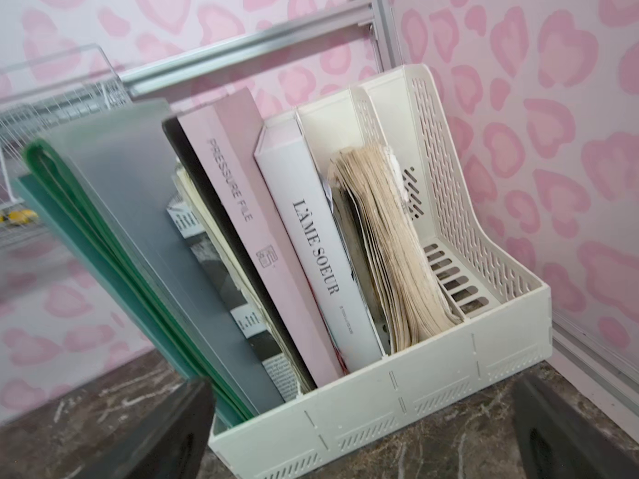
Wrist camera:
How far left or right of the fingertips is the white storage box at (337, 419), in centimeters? Roughly 1.9 cm left for the white storage box at (337, 419).
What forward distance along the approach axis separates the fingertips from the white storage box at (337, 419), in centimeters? I'd say 11.2 cm.
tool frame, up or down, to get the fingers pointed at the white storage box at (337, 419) To aim directly at the white storage box at (337, 419), the end effector must shift, in its own frame, down.
